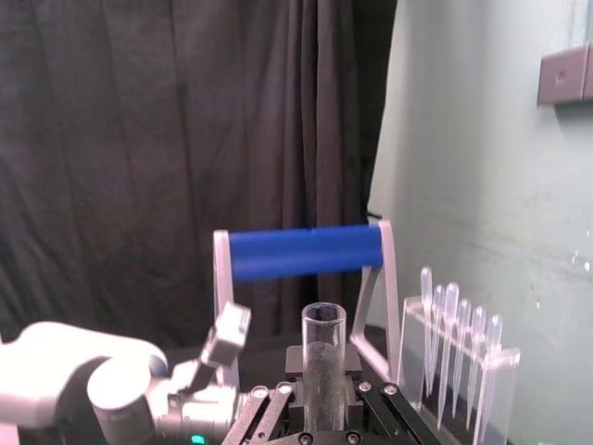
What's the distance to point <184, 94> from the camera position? 1.245m.
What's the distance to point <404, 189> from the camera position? 1.267m.
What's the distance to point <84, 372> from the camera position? 0.499m.
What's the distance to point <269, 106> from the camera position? 1.156m.
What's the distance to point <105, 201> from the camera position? 1.303m.
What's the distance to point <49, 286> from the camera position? 1.339m.
